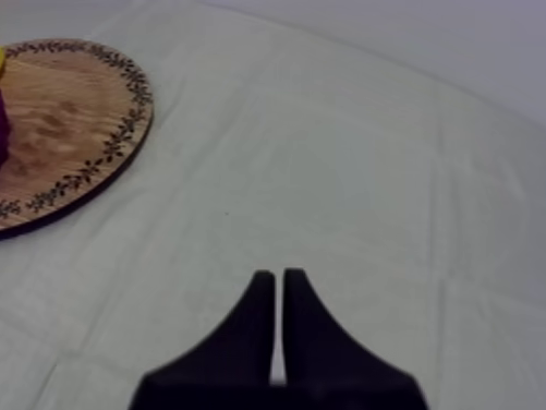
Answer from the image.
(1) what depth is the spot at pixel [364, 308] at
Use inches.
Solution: Roughly 12.2 inches
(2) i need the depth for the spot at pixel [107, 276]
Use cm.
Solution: Roughly 28.9 centimeters
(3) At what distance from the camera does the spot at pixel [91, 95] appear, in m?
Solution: Roughly 0.414 meters
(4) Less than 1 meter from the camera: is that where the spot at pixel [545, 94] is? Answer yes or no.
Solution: Yes
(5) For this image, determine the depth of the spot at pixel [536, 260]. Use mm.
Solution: Roughly 375 millimeters
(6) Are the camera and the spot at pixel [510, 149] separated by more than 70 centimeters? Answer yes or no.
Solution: No
